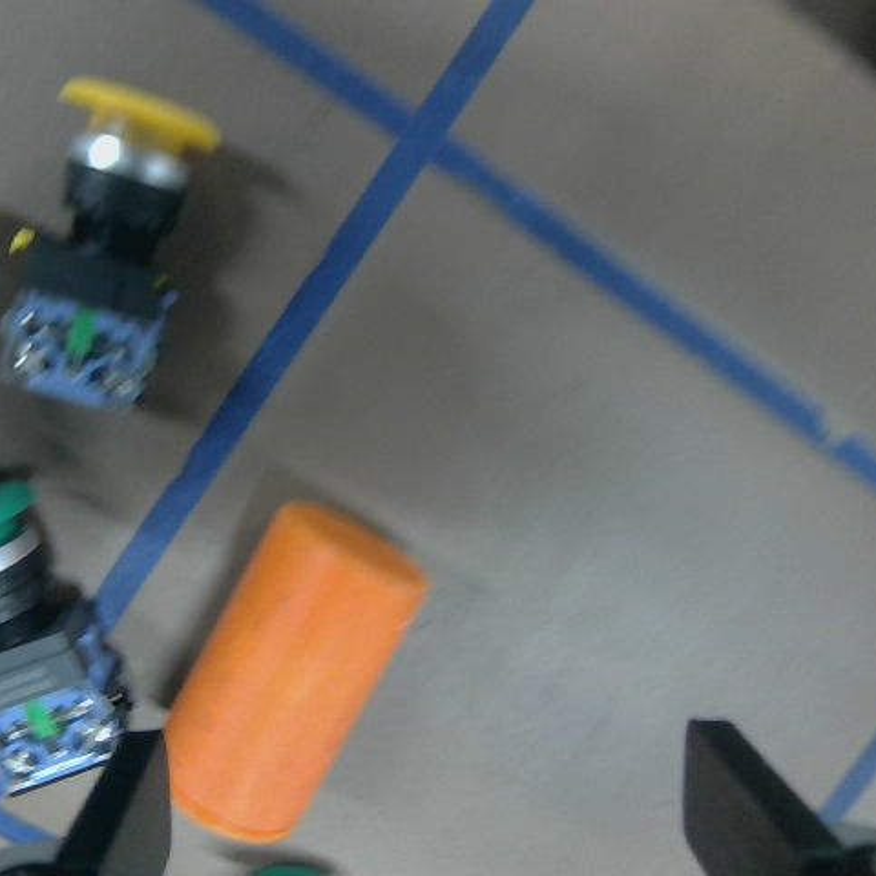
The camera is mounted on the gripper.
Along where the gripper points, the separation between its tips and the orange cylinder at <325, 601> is 5.5 centimetres.
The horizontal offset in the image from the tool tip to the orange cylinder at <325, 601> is 2.0 centimetres left.
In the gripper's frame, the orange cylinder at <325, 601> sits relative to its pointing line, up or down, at 1.1 centimetres up.
